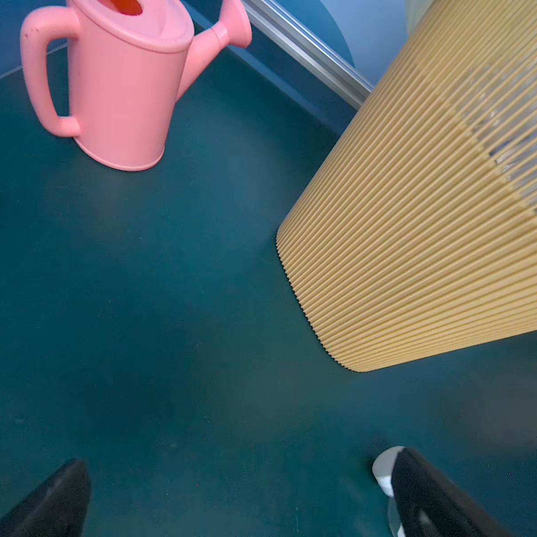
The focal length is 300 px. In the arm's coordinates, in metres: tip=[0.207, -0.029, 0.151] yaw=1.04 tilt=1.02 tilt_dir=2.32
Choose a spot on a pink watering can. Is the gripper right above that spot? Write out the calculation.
Pink watering can: pixel (138, 57)
Going straight down, the gripper lands at: (142, 470)
Gap right in the image ≈ -0.057 m
Gap up in the image ≈ 0.254 m
Image right, in the arm's axes = (cos(yaw), sin(yaw)) = (cos(1.04), sin(1.04)) = (0.506, 0.862)
Image up, in the arm's axes = (-sin(yaw), cos(yaw)) = (-0.862, 0.506)
Move = gap right × image right + gap up × image up = -0.057 × (0.506, 0.862) + 0.254 × (-0.862, 0.506) = (-0.248, 0.079) m
New position = tip + move = (0.207, -0.029) + (-0.248, 0.079) = (-0.041, 0.050) m
Distance to move = √((-0.248)² + 0.079²) = 0.260 m
Lined up (within 0.02 m)? 0.260 ≥ 0.02, so no
